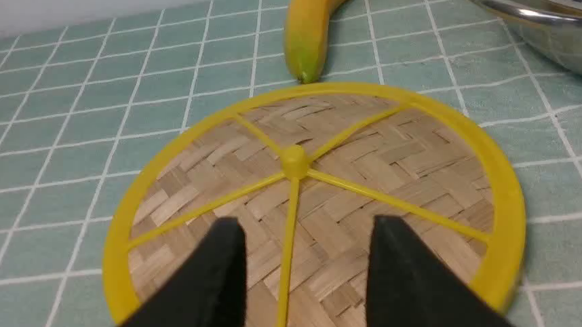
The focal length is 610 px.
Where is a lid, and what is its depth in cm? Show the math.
Position in the image: (399, 163)
Endpoints: (114, 213), (526, 213)
Size in the image = 526 - 114 = 412 px
Real size: about 21.7 cm
Distance = focal length * real size / size in the image = 610 * 21.7 / 412 = 32.1 cm
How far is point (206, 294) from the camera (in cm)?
8.6
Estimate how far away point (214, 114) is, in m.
0.407
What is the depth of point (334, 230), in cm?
28.5
